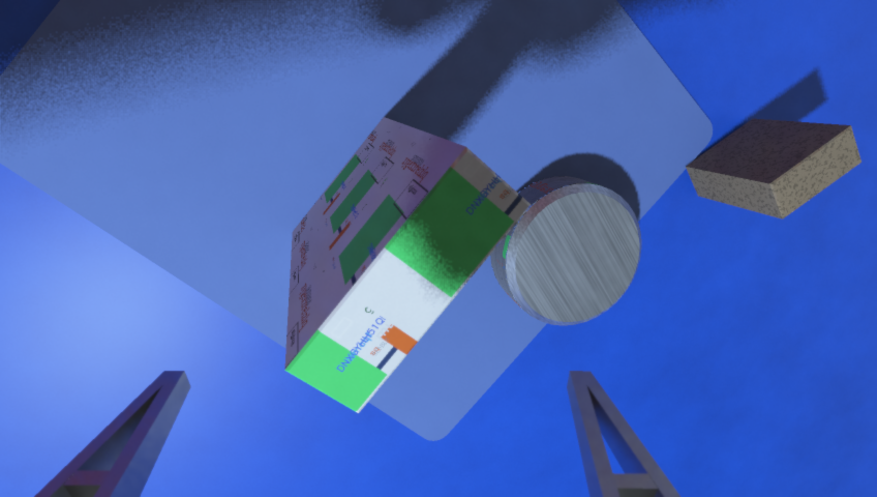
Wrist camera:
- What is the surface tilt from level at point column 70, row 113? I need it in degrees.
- 0°.
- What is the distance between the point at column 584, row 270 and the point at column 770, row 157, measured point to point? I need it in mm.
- 120mm.
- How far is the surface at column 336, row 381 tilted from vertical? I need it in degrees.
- 90°.
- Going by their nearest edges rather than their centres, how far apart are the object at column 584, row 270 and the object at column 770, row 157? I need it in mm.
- 57mm.
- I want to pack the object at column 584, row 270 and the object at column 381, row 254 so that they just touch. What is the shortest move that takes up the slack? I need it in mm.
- 61mm.
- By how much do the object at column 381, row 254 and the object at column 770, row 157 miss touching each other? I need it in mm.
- 174mm.
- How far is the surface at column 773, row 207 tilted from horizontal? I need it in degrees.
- 89°.
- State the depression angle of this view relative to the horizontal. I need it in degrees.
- 68°.
